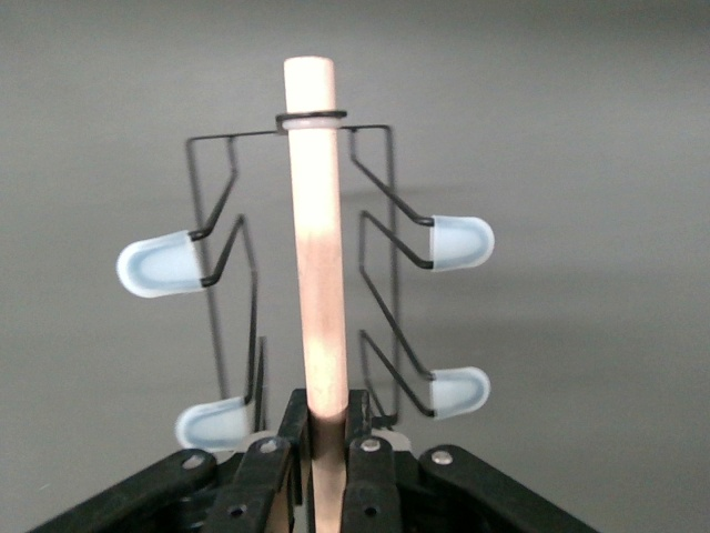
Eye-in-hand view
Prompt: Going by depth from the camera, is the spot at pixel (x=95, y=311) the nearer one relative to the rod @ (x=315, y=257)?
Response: no

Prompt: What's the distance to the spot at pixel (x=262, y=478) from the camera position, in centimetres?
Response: 10.1 centimetres

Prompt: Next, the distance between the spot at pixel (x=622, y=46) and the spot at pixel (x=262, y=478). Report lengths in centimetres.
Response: 58.2 centimetres

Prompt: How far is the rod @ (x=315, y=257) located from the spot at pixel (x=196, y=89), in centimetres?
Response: 46.5 centimetres

